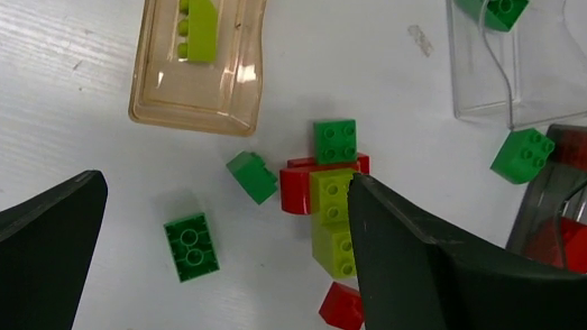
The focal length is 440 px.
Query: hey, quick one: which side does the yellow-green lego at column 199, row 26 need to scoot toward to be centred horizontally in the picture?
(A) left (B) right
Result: B
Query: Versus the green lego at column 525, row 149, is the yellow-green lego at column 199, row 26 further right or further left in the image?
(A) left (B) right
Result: A
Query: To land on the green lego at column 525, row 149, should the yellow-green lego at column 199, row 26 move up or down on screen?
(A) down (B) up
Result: A
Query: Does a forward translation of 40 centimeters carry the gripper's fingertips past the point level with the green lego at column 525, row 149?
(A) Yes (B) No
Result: A
